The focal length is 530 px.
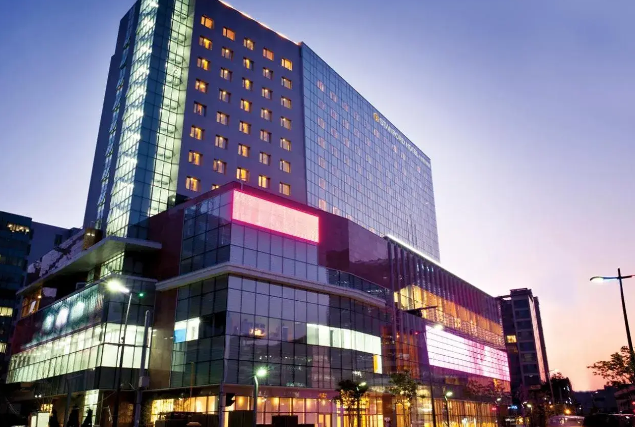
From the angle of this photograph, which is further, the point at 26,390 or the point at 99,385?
the point at 26,390

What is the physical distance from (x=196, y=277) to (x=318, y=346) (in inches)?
545

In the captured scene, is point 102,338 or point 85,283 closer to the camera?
point 102,338

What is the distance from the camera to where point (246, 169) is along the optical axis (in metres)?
75.7

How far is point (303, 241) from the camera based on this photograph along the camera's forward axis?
2192 inches

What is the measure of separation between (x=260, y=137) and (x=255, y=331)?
38.2m

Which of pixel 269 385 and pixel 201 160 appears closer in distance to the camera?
pixel 269 385

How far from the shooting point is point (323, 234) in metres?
58.4

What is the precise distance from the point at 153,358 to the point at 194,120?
3285 cm

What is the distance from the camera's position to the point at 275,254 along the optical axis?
52434 millimetres

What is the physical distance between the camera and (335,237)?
59.7 metres

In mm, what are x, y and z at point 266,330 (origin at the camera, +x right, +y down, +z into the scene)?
(-4718, 10757, 49189)

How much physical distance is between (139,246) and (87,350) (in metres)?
11.8

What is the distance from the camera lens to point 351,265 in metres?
60.9

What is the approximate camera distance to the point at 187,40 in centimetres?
7711

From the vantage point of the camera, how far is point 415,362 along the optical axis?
230ft

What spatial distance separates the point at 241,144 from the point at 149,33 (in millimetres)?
20577

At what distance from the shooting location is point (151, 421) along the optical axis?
52002 millimetres

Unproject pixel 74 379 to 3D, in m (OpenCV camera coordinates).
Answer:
(-25.47, 17.36, 55.65)

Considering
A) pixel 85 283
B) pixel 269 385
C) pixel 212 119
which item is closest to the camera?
pixel 269 385

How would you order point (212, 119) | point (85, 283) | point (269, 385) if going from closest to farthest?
point (269, 385), point (85, 283), point (212, 119)

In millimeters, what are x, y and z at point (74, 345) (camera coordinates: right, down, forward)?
(-26756, 14489, 58467)

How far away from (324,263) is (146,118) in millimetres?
31564
